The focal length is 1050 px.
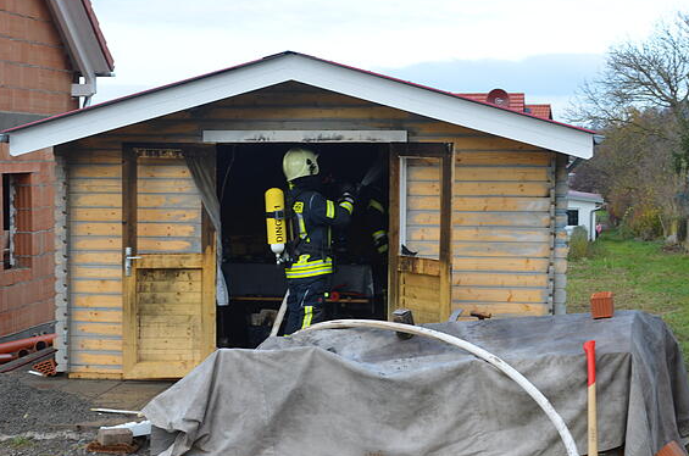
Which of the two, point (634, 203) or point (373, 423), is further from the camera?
point (634, 203)

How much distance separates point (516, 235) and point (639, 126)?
3301 cm

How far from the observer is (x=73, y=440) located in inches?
327

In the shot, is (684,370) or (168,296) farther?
(168,296)

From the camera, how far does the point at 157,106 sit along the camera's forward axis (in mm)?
9564

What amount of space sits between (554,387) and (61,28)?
10.2m

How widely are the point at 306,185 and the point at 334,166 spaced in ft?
8.61

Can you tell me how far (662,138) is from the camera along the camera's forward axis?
40461 mm

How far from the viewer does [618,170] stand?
40.9m

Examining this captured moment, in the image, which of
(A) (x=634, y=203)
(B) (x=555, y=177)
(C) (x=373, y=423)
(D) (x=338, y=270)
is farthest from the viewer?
(A) (x=634, y=203)

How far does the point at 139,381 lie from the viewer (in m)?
10.4

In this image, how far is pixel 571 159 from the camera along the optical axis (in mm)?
10002

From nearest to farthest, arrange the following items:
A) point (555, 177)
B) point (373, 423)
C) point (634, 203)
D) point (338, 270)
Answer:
point (373, 423), point (555, 177), point (338, 270), point (634, 203)

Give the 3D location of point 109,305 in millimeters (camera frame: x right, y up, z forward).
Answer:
(-2348, -773, 10419)

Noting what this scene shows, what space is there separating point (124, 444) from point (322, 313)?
3144 millimetres

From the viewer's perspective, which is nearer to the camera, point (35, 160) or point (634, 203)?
point (35, 160)

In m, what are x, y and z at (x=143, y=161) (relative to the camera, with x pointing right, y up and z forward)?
(-1.98, 0.65, 10.29)

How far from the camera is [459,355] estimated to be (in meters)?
7.42

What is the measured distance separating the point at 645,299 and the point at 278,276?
9052mm

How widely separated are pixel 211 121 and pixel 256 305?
3.37 m

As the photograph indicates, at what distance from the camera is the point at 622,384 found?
6.85 m

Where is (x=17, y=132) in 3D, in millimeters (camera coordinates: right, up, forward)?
(-3024, 886, 9668)

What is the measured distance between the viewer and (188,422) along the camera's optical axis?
715 centimetres
